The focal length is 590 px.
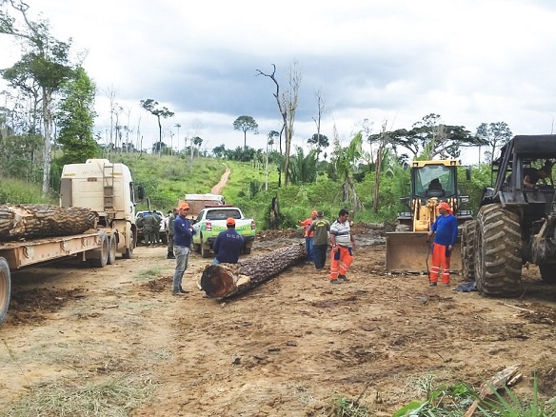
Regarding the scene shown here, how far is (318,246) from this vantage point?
1334 centimetres

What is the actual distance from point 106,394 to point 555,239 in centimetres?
631

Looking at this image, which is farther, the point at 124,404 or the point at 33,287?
the point at 33,287

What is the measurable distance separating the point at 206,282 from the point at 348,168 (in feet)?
53.0

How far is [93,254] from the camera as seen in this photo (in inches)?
571

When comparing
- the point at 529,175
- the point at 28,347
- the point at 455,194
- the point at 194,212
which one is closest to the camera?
the point at 28,347

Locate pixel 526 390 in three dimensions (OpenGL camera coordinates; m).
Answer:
(1.79, -1.32, -4.26)

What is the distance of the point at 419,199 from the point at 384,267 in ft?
5.82

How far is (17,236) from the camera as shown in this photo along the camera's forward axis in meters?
9.40

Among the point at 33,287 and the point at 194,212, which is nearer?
the point at 33,287

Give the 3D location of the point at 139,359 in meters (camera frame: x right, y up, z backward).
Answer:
(-1.50, -1.64, -6.32)

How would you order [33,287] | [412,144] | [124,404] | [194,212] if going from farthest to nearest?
[412,144] > [194,212] > [33,287] > [124,404]

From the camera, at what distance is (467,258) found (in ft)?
35.4

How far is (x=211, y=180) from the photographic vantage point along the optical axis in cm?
6150

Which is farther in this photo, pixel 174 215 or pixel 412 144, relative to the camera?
pixel 412 144

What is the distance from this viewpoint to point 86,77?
35652mm

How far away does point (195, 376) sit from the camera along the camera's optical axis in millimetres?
5665

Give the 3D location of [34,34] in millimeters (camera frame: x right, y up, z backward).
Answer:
(-12745, 9101, -30428)

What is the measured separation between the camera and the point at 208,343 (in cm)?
707

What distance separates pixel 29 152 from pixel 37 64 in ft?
39.8

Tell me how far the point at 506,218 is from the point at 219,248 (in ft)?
15.8

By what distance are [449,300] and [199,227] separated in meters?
10.1

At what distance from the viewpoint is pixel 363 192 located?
28.3m
